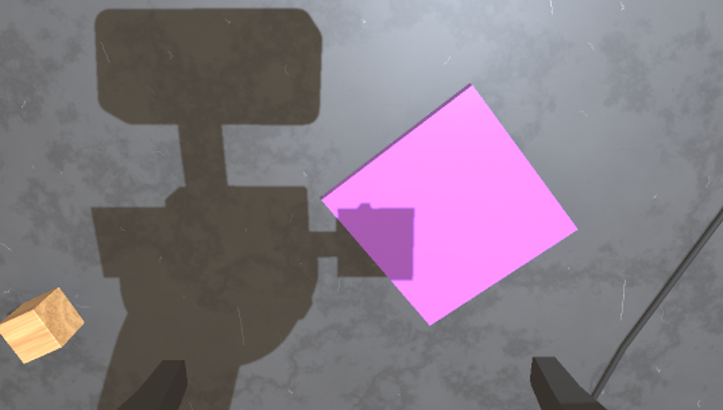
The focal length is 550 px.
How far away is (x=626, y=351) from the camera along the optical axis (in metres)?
0.35

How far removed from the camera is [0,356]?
1.212ft

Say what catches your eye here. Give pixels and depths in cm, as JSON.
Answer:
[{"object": "block", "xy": [41, 325], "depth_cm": 32.6}, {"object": "tile", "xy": [449, 207], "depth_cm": 31.5}]

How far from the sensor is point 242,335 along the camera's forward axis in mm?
358

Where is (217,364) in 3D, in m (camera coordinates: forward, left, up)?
(0.367, 0.097, -0.107)

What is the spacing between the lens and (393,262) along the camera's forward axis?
32.7 centimetres

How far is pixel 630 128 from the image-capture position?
1.004 ft

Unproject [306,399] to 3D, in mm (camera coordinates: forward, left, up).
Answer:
(375, 38, -132)

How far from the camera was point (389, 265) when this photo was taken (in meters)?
0.33

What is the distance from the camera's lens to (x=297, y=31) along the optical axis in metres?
0.29

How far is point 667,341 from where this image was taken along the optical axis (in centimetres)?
35.2
